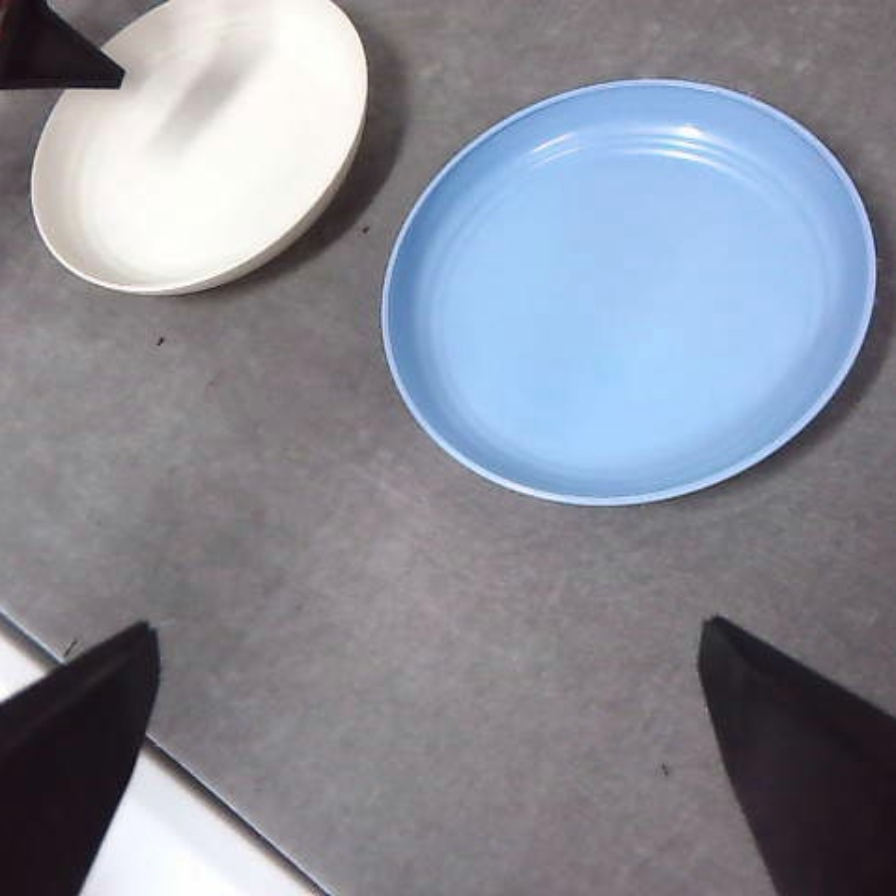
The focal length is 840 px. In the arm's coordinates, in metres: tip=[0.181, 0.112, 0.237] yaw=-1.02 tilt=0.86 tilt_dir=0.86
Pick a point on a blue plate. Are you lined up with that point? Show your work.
Blue plate: at (628, 299)
Going straight down, the gripper lands at: (617, 764)
Offset right in the picture ≈ 0.022 m
Offset up in the picture ≈ 0.189 m
Picture right, in the arm's axes = (cos(yaw), sin(yaw)) = (cos(-1.02), sin(-1.02)) = (0.523, -0.852)
Picture up, in the arm's axes = (-sin(yaw), cos(yaw)) = (0.852, 0.523)
Move = offset right × picture right + offset up × picture up = 0.022 × (0.523, -0.852) + 0.189 × (0.852, 0.523) = (0.173, 0.080) m
Target = tip + move = (0.181, 0.112) + (0.173, 0.080) = (0.354, 0.192) m
Length of the move = √(0.173² + 0.080²) = 0.191 m
Lined up (within 0.02 m)? 0.191 ≥ 0.02, so no
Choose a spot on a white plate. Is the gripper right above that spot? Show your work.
White plate: at (176, 178)
Going straight down, the gripper lands at: (617, 764)
Offset right in the picture ≈ -0.213 m
Offset up in the picture ≈ 0.306 m
Picture right, in the arm's axes = (cos(yaw), sin(yaw)) = (cos(-1.02), sin(-1.02)) = (0.523, -0.852)
Picture up, in the arm's axes = (-sin(yaw), cos(yaw)) = (0.852, 0.523)
Move = offset right × picture right + offset up × picture up = -0.213 × (0.523, -0.852) + 0.306 × (0.852, 0.523) = (0.149, 0.342) m
Target = tip + move = (0.181, 0.112) + (0.149, 0.342) = (0.330, 0.454) m
Length of the move = √(0.149² + 0.342²) = 0.373 m
Lined up (within 0.02 m)? 0.373 ≥ 0.02, so no
